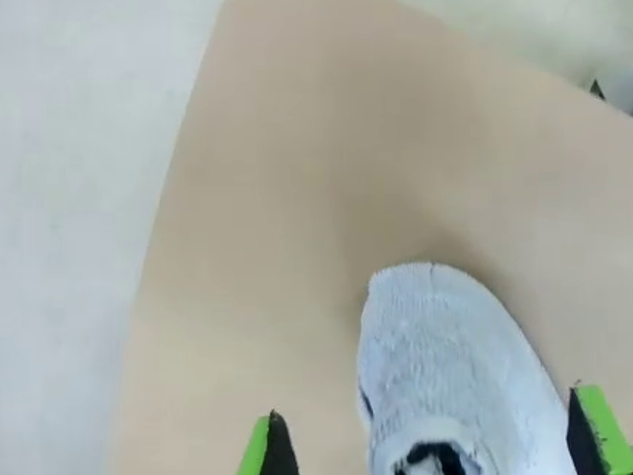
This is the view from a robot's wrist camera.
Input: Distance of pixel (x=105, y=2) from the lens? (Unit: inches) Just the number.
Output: 46.6
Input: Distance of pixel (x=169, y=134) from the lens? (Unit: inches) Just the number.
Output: 49.0
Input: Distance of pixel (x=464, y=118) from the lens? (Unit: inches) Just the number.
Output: 10.3
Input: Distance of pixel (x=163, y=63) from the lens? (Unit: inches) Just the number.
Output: 47.1
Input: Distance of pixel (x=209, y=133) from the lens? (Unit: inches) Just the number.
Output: 11.5
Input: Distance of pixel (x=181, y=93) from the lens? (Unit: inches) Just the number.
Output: 47.6
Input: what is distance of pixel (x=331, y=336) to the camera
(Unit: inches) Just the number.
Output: 12.3
